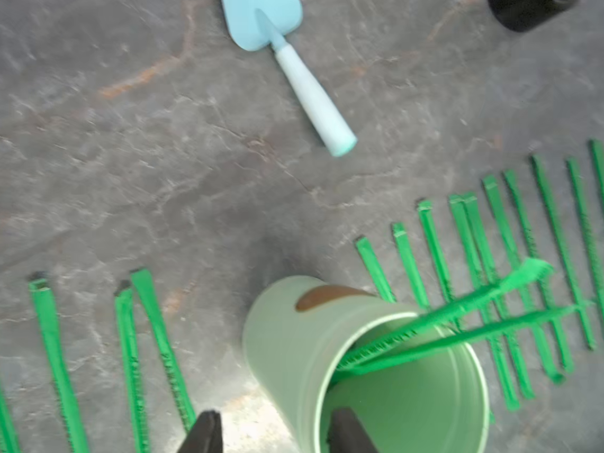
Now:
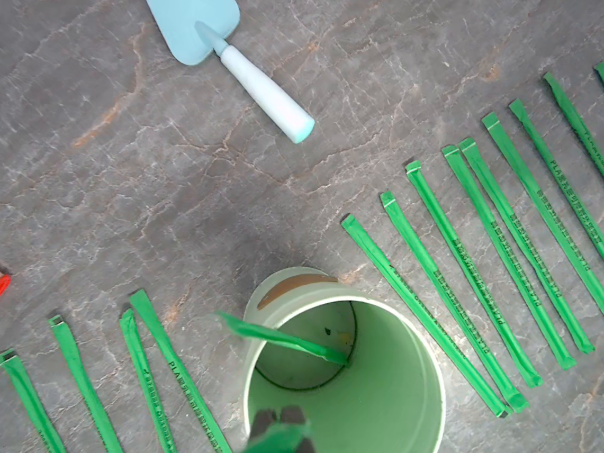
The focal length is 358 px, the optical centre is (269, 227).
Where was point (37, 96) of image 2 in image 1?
[69, 27]
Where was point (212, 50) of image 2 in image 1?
[268, 42]
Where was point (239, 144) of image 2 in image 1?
[275, 142]
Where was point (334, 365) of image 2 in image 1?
hidden
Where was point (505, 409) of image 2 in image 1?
hidden
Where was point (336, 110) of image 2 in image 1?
[368, 135]
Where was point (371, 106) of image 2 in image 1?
[398, 140]
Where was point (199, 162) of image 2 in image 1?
[232, 149]
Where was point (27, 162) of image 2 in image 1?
[40, 97]
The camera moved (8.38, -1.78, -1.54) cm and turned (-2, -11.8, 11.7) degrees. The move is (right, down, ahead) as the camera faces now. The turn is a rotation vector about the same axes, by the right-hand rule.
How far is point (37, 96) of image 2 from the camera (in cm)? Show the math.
In image 1: (69, 27)
Lens distortion: small, but non-square pixels can throw off triangulation
Estimated depth: about 32.2 cm
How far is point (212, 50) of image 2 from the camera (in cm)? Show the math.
In image 1: (268, 42)
Lens distortion: small, but non-square pixels can throw off triangulation
Estimated depth: about 32.9 cm
